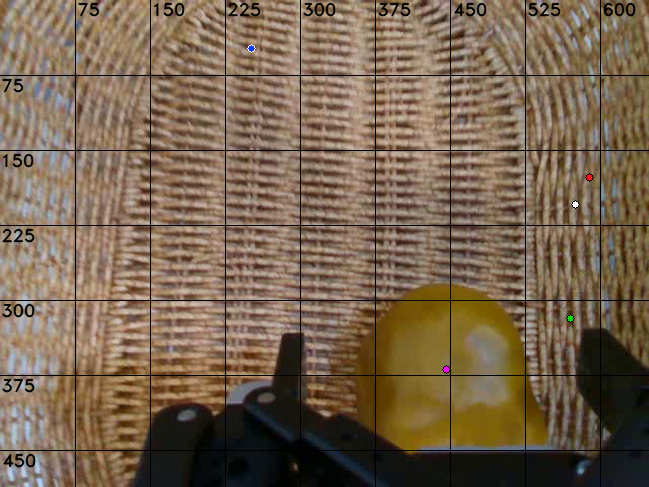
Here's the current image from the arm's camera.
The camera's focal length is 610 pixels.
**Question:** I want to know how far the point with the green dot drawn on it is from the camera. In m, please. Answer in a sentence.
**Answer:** Measured from the camera, the point with the green dot drawn on it is 0.245 m away.

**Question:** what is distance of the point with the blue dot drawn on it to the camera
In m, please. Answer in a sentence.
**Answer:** From the lens, the point with the blue dot drawn on it is about 0.278 m away.

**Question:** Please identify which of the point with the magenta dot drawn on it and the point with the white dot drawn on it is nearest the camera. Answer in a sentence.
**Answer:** Between the point with the magenta dot drawn on it and the point with the white dot drawn on it, the one more in the foreground is the point with the magenta dot drawn on it.

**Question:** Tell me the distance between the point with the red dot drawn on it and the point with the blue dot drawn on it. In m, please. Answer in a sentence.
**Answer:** Measured point to point, the point with the red dot drawn on it and the point with the blue dot drawn on it are 0.155 m apart.

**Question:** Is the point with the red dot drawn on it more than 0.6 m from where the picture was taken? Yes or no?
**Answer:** No

